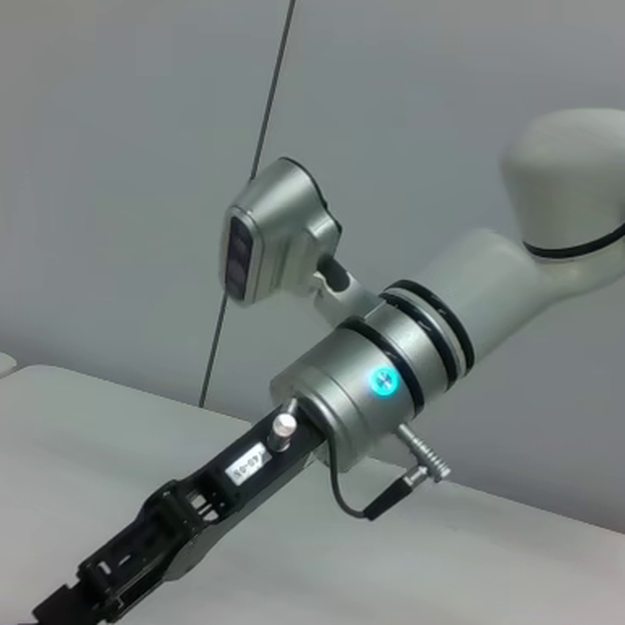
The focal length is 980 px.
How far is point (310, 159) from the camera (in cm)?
84.8
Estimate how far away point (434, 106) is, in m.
0.818
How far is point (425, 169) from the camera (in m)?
0.829
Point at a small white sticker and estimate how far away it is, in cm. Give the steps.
Position in the image: (248, 463)
Edge pixels: (231, 478), (266, 449)
Size in pixels = sqrt((266 - 231)^2 + (478 - 449)^2) = 45 px
Real size ≈ 2.1 cm
Distance from the camera = focal length * real size / size in pixels = 980 * 2.1 / 45 = 45.7 cm
